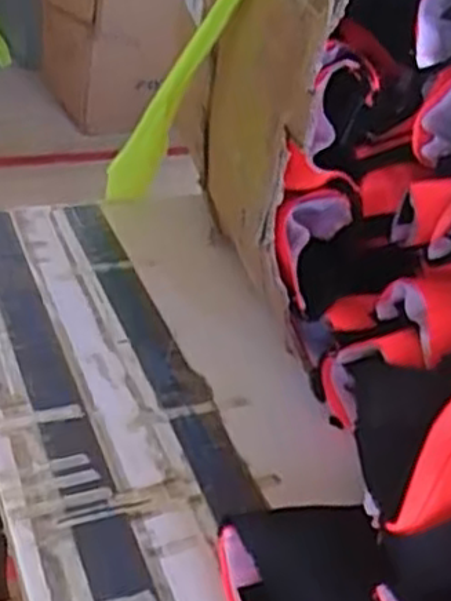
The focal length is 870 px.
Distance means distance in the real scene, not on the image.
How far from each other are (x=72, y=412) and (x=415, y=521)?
0.295m

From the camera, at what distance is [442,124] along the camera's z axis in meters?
0.657

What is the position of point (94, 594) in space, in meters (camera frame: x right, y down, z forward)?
(-0.079, 0.178, 0.544)

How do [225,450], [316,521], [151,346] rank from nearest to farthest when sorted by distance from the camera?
[316,521], [225,450], [151,346]

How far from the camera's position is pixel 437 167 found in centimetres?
66.7

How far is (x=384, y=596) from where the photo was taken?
0.497 metres

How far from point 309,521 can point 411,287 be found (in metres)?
0.186

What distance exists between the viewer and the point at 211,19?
69.3cm

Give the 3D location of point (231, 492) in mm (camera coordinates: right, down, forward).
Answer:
(4, 136, 630)

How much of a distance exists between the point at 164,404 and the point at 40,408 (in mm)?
95

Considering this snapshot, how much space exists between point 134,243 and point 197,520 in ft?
1.133

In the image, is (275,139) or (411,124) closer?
(275,139)

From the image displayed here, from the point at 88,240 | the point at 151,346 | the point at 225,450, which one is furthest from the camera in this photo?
the point at 88,240

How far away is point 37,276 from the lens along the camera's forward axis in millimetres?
807

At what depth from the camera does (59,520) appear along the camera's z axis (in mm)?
587

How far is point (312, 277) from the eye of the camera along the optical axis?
725mm

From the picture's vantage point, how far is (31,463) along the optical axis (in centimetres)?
62.4

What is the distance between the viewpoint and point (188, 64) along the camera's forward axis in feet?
2.433

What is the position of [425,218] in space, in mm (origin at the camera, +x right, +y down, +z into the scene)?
(153, -63, 660)

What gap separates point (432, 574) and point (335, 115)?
307mm

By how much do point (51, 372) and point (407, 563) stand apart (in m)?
0.321

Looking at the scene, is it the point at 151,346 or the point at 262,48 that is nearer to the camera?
the point at 262,48
